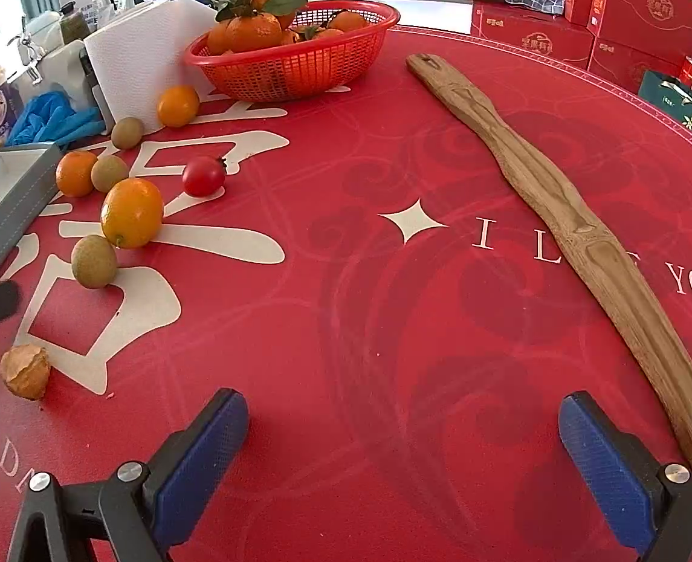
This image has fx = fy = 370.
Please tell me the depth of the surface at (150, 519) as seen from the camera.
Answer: Approximately 5.8 cm.
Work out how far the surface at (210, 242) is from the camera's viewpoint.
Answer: Approximately 16.6 cm.
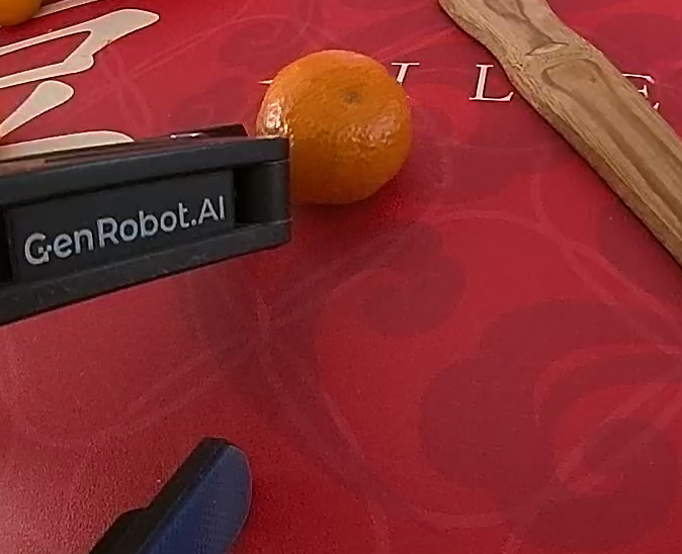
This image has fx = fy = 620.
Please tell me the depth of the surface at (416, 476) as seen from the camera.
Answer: Approximately 11.2 cm.
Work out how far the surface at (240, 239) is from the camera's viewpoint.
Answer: Approximately 10.5 cm.
